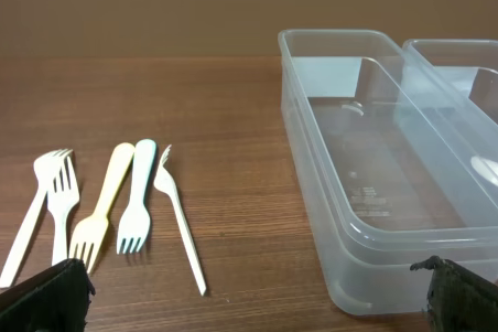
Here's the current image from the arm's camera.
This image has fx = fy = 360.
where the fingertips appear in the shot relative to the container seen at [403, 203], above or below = below
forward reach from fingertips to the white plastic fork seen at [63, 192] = 208 mm
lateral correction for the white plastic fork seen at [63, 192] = left
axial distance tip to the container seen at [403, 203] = 212 mm
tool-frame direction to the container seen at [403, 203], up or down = down
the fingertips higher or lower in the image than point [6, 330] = higher
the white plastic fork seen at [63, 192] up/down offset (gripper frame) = down by 109 mm
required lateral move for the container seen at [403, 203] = right
